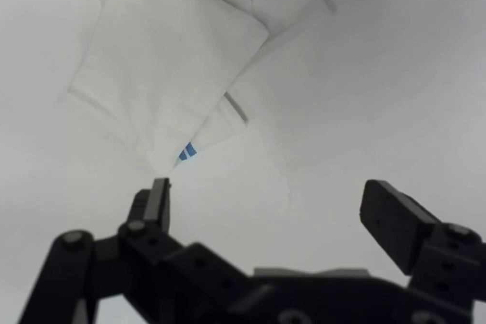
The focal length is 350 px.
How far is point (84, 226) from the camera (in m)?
0.477
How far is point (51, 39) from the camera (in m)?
0.363
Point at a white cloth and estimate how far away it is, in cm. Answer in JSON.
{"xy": [175, 43], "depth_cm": 34.3}
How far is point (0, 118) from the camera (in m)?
0.408
